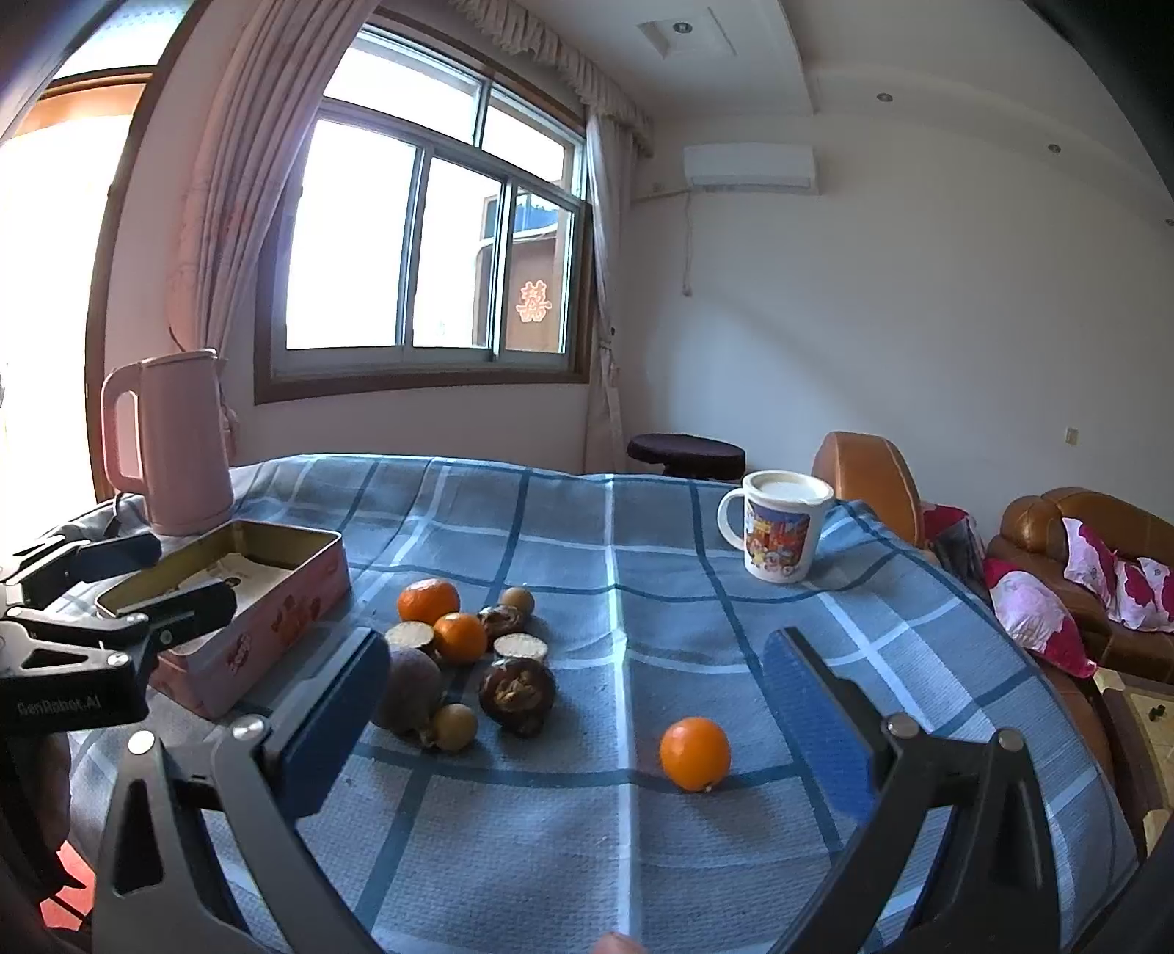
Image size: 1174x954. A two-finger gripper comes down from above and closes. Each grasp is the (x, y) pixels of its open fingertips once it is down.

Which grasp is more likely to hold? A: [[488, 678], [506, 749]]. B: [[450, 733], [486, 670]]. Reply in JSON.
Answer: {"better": "A", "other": "slips"}

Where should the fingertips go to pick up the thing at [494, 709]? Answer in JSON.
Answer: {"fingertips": [[468, 686], [570, 727]]}

